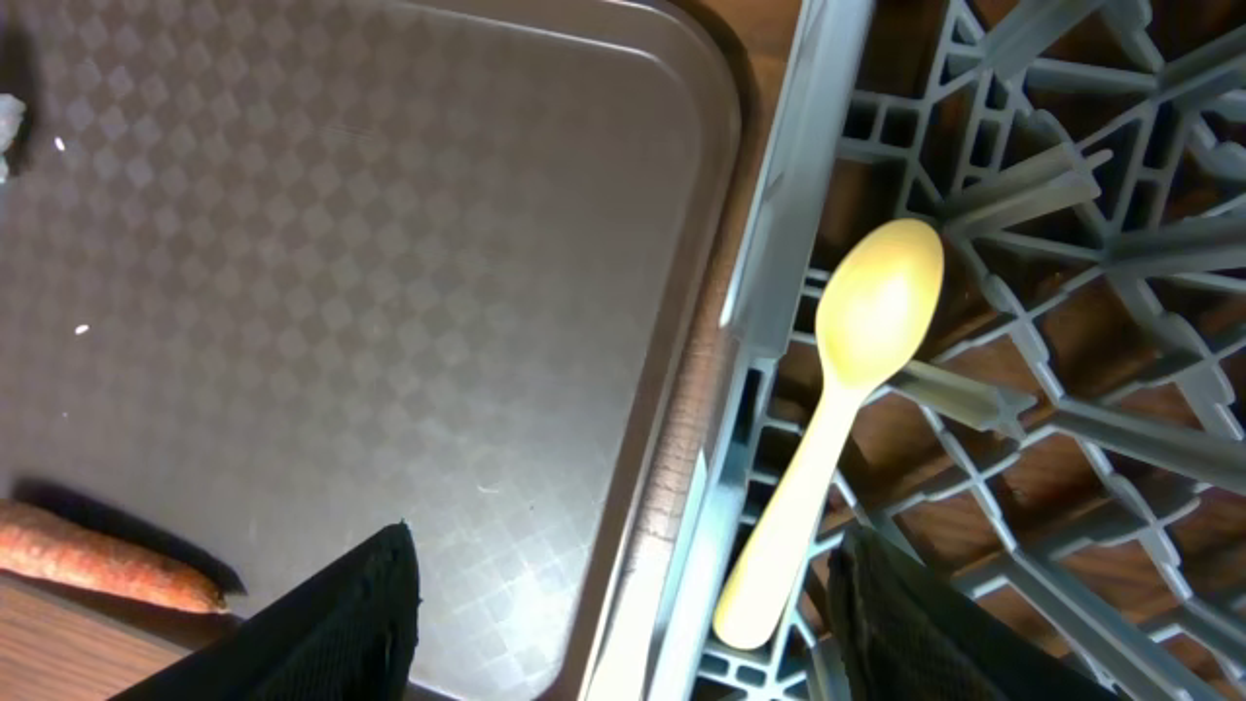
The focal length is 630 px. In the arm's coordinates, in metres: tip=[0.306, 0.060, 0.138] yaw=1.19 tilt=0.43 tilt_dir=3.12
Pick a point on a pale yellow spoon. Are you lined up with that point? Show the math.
Pale yellow spoon: pixel (880, 298)
Spot straight below the gripper: (680, 429)
Offset right in the image ≈ 0.062 m
Offset up in the image ≈ 0.047 m
Image right, in the arm's axes = (cos(yaw), sin(yaw)) = (cos(1.19), sin(1.19)) = (0.372, 0.928)
Image up, in the arm's axes = (-sin(yaw), cos(yaw)) = (-0.928, 0.372)
Move = offset right · image right + offset up · image up = 0.062 · (0.372, 0.928) + 0.047 · (-0.928, 0.372) = (-0.021, 0.075) m
New position = tip + move = (0.306, 0.060) + (-0.021, 0.075) = (0.285, 0.135) m
Length of the move = √((-0.021)² + 0.075²) = 0.078 m
Lined up (within 0.02 m)? 0.078 ≥ 0.02, so no
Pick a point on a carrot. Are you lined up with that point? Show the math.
Carrot: pixel (53, 552)
Spot straight below the gripper: (680, 429)
Offset right in the image ≈ -0.265 m
Offset up in the image ≈ -0.059 m
Image right, in the arm's axes = (cos(yaw), sin(yaw)) = (cos(1.19), sin(1.19)) = (0.372, 0.928)
Image up, in the arm's axes = (-sin(yaw), cos(yaw)) = (-0.928, 0.372)
Move = offset right · image right + offset up · image up = -0.265 · (0.372, 0.928) + (-0.059) · (-0.928, 0.372) = (-0.044, -0.268) m
New position = tip + move = (0.306, 0.060) + (-0.044, -0.268) = (0.262, -0.208) m
Length of the move = √((-0.044)² + (-0.268)²) = 0.272 m
Lined up (within 0.02 m)? 0.272 ≥ 0.02, so no
